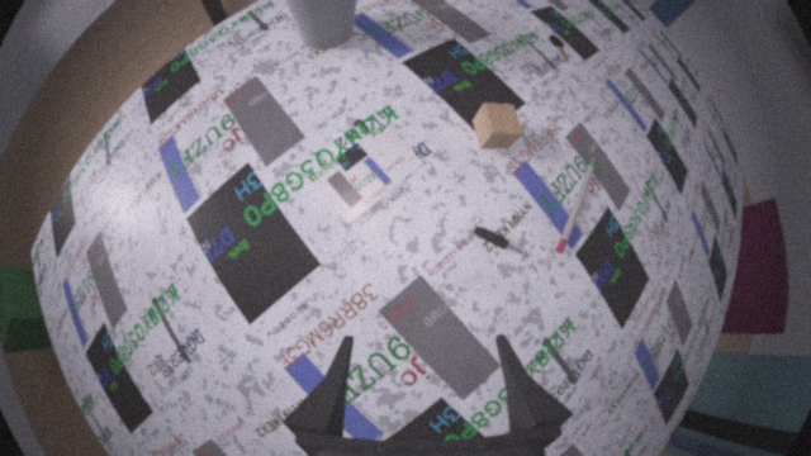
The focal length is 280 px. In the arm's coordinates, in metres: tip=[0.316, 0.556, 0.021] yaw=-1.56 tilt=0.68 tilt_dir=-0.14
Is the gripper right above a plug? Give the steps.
Plug: at (496, 240)
Where the gripper would land if lowered straight down: (407, 318)
Offset right in the image ≈ 0.075 m
Offset up in the image ≈ 0.064 m
Image right, in the arm's axes = (cos(yaw), sin(yaw)) = (cos(-1.56), sin(-1.56)) = (0.011, -1.000)
Image up, in the arm's axes = (-sin(yaw), cos(yaw)) = (1.000, 0.011)
Move = offset right × image right + offset up × image up = 0.075 × (0.011, -1.000) + 0.064 × (1.000, 0.011) = (0.065, -0.074) m
New position = tip + move = (0.316, 0.556) + (0.065, -0.074) = (0.381, 0.482) m
Length of the move = √(0.065² + (-0.074)²) = 0.098 m
Lined up (within 0.02 m)? 0.098 ≥ 0.02, so no
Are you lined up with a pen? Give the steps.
Pen: at (575, 209)
Where the gripper would land if lowered straight down: (407, 318)
Offset right in the image ≈ 0.172 m
Offset up in the image ≈ 0.097 m
Image right, in the arm's axes = (cos(yaw), sin(yaw)) = (cos(-1.56), sin(-1.56)) = (0.011, -1.000)
Image up, in the arm's axes = (-sin(yaw), cos(yaw)) = (1.000, 0.011)
Move = offset right × image right + offset up × image up = 0.172 × (0.011, -1.000) + 0.097 × (1.000, 0.011) = (0.099, -0.171) m
New position = tip + move = (0.316, 0.556) + (0.099, -0.171) = (0.415, 0.385) m
Length of the move = √(0.099² + (-0.171)²) = 0.198 m
Lined up (within 0.02 m)? 0.198 ≥ 0.02, so no
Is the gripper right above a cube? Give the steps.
Cube: at (497, 126)
Where the gripper would land if lowered straight down: (407, 318)
Offset right in the image ≈ 0.075 m
Offset up in the image ≈ 0.161 m
Image right, in the arm's axes = (cos(yaw), sin(yaw)) = (cos(-1.56), sin(-1.56)) = (0.011, -1.000)
Image up, in the arm's axes = (-sin(yaw), cos(yaw)) = (1.000, 0.011)
Move = offset right × image right + offset up × image up = 0.075 × (0.011, -1.000) + 0.161 × (1.000, 0.011) = (0.162, -0.073) m
New position = tip + move = (0.316, 0.556) + (0.162, -0.073) = (0.478, 0.483) m
Length of the move = √(0.162² + (-0.073)²) = 0.178 m
Lined up (within 0.02 m)? 0.178 ≥ 0.02, so no
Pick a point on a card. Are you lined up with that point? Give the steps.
Card: at (366, 172)
Where the gripper would land if lowered straight down: (407, 318)
Offset right in the image ≈ -0.037 m
Offset up in the image ≈ 0.120 m
Image right, in the arm's axes = (cos(yaw), sin(yaw)) = (cos(-1.56), sin(-1.56)) = (0.011, -1.000)
Image up, in the arm's axes = (-sin(yaw), cos(yaw)) = (1.000, 0.011)
Move = offset right × image right + offset up × image up = -0.037 × (0.011, -1.000) + 0.120 × (1.000, 0.011) = (0.120, 0.038) m
New position = tip + move = (0.316, 0.556) + (0.120, 0.038) = (0.436, 0.594) m
Length of the move = √(0.120² + 0.038²) = 0.126 m
Lined up (within 0.02 m)? 0.126 ≥ 0.02, so no
